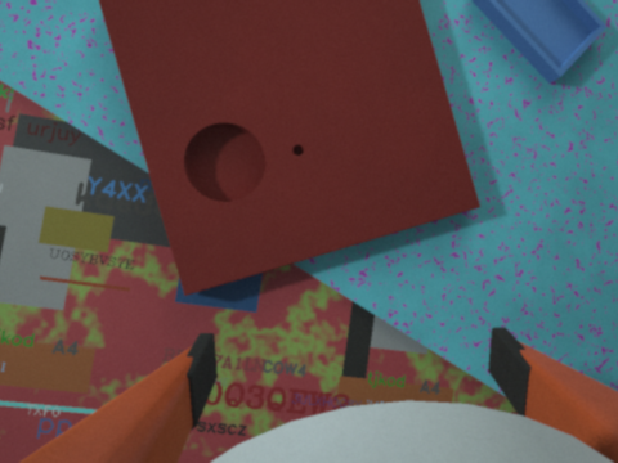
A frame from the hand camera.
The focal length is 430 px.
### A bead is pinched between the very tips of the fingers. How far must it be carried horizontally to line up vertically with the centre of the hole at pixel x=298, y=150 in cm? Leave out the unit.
9.3

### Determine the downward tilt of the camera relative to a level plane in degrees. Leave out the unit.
84

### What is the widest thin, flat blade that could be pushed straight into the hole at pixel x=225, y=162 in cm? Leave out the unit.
4.5

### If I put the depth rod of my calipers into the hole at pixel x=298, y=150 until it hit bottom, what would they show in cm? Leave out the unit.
0.5

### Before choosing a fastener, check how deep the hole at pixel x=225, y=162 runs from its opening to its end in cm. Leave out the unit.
1.0

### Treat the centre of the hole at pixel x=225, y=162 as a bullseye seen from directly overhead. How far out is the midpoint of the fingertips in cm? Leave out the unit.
10.0

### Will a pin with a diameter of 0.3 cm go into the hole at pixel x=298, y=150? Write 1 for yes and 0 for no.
1

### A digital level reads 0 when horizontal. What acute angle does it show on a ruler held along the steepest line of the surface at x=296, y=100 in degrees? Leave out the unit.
0

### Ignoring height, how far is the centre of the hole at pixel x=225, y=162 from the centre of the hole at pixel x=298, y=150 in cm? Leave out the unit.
4.2

